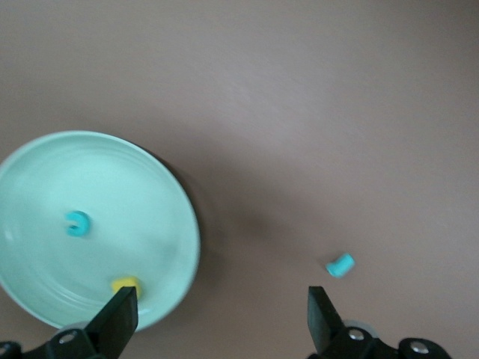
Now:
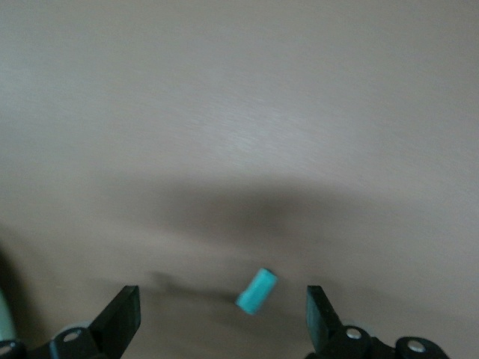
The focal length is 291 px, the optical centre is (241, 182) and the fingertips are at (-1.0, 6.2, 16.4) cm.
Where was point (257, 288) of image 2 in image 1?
[343, 264]
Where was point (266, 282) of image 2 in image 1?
[349, 261]
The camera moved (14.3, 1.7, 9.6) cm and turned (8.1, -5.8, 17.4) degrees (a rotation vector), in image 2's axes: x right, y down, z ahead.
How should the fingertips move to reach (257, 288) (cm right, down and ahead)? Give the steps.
Same point in image 1: (343, 264)
Lens distortion: small
Without the rotation = (343, 264) rotated by (-8.1, 5.8, -17.4) degrees = (411, 272)
Shift in x = 411 - 257 = 154 px
Pixels from centre = 411 - 241 = 170 px
Depth = (focal length · move right - pixels from centre · move ahead) / shift = (291 · 14.3 - 170 · 9.6) / 154 = (4161.3 - 1632) / 154 = 2529.3 / 154 = 16.4 cm
Right of the camera = (x - centre x) · depth / focal length = (257 - 241) · 16.4 / 291 = 0.9 cm
Down from the camera = (y - centre y) · depth / focal length = (288 - 182) · 16.4 / 291 = 6.0 cm
Offset = (right, down, depth) - fingertips = (0.9, 6.0, 16.4) - (-1.0, 6.2, 16.4) = (1.9, -0.2, 0.0) cm
Between the fingers? yes
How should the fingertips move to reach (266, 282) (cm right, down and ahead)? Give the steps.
Same point in image 1: (349, 261)
Lens distortion: small
Without the rotation = (349, 261) rotated by (-8.1, 5.8, -17.4) degrees = (417, 267)
Shift in x = 417 - 266 = 151 px
Pixels from centre = 417 - 241 = 176 px
Depth = (focal length · move right - pixels from centre · move ahead) / shift = (291 · 14.3 - 176 · 9.6) / 151 = (4161.3 - 1689.6) / 151 = 2471.7 / 151 = 16.4 cm
Right of the camera = (x - centre x) · depth / focal length = (266 - 241) · 16.4 / 291 = 1.4 cm
Down from the camera = (y - centre y) · depth / focal length = (282 - 182) · 16.4 / 291 = 5.6 cm
Offset = (right, down, depth) - fingertips = (1.4, 5.6, 16.4) - (-1.0, 6.2, 16.4) = (2.4, -0.6, 0.0) cm
Between the fingers? maybe
